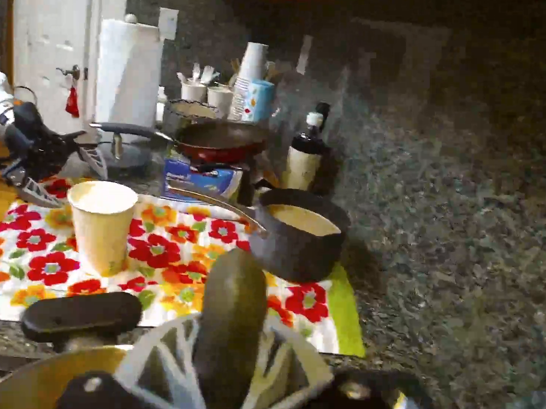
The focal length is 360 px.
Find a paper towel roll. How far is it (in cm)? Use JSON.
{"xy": [130, 48], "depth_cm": 81.8}
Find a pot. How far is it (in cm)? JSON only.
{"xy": [298, 255], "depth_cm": 52.1}
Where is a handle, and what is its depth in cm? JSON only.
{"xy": [176, 189], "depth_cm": 53.7}
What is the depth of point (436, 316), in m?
0.454
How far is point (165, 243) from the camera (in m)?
0.578
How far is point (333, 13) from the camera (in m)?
0.892
